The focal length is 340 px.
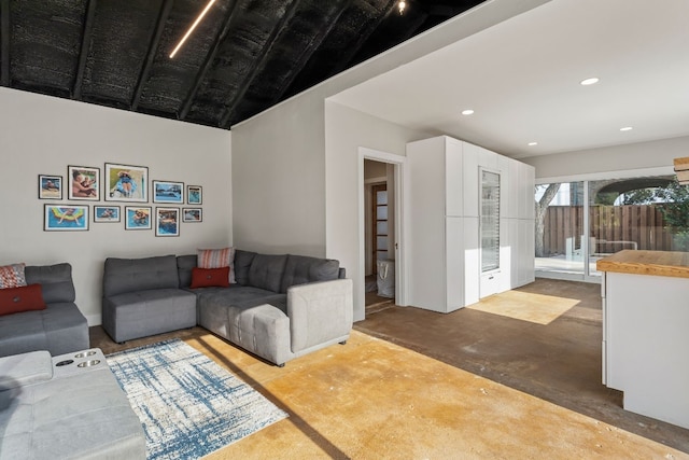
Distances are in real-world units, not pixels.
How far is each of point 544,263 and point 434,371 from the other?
233 inches

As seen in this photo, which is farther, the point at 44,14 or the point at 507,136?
the point at 507,136

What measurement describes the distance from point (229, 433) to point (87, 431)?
0.80 meters

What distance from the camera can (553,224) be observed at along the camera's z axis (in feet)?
24.3

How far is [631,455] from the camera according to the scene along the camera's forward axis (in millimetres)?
1825

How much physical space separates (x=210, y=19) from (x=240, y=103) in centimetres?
139

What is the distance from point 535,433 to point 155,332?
3.65 m

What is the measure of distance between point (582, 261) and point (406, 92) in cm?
568

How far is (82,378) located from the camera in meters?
1.91

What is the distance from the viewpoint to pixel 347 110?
14.1ft

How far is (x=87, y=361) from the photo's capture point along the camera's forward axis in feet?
7.02

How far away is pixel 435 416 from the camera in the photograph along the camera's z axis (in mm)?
2197

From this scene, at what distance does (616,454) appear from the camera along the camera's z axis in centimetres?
183

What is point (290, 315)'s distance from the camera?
3.04 meters

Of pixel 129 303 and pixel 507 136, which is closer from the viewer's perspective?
pixel 129 303

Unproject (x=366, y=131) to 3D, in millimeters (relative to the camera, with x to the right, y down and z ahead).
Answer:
(291, -1293, 4535)

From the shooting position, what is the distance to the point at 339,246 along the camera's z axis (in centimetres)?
419

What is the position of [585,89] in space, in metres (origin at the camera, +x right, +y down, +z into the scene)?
(2.69, -1.56, 3.83)

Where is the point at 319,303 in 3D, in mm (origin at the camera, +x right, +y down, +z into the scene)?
(-239, 691, 3244)

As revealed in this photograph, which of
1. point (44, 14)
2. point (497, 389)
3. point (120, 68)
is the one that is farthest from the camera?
point (120, 68)

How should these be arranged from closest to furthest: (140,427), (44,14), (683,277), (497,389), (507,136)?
(140,427) → (683,277) → (497,389) → (44,14) → (507,136)

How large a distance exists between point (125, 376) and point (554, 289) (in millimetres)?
6599

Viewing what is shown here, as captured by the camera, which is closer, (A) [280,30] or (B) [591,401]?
(B) [591,401]
